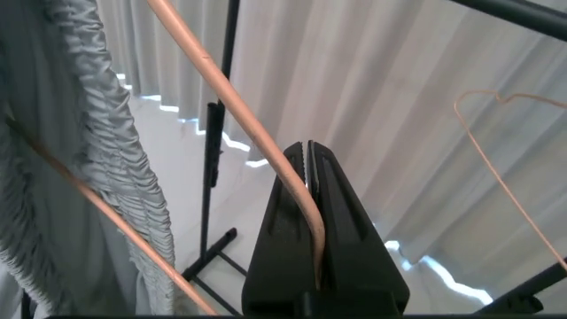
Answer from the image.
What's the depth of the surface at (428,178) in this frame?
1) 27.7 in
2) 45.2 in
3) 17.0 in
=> 2
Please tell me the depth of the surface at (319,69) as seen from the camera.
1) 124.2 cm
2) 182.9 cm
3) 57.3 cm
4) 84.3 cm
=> 1
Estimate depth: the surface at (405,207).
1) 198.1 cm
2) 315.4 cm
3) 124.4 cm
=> 3
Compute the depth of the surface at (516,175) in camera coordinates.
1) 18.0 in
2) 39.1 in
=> 2
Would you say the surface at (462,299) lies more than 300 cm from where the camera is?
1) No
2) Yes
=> 1
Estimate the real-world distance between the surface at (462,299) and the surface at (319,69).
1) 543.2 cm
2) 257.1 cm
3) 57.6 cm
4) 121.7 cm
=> 4
